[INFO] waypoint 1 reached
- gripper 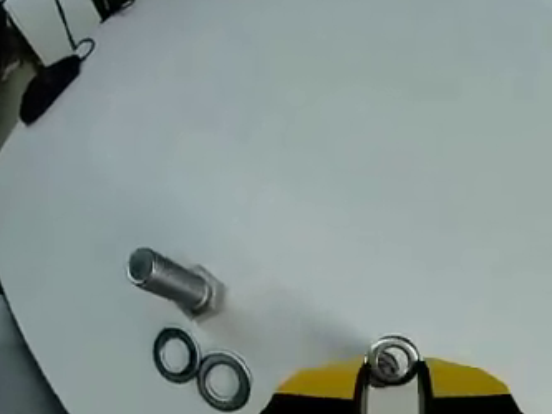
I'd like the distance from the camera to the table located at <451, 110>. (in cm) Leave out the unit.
22
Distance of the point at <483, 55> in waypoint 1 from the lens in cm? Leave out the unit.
24
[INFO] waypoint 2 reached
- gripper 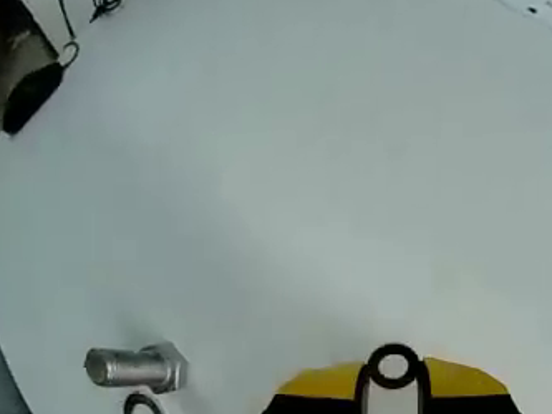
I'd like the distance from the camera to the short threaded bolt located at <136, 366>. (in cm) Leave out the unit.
17
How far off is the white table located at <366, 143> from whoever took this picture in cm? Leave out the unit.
21
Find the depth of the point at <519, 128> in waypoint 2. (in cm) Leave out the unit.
19
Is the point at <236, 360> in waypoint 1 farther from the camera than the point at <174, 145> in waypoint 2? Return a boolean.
False
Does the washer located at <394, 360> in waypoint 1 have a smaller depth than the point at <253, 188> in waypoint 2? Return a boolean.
True
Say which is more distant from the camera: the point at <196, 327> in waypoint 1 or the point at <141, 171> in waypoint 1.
point at <141, 171> in waypoint 1
